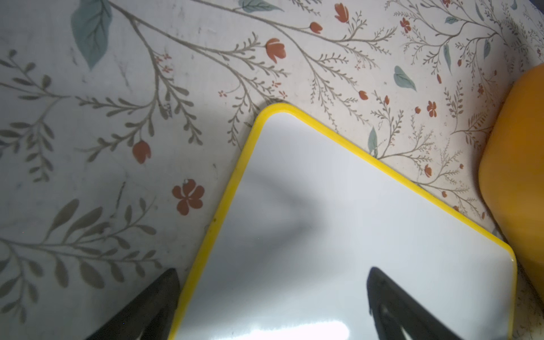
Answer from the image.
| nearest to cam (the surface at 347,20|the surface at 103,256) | the surface at 103,256 |
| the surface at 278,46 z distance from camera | 130 mm |
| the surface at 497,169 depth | 191 mm |
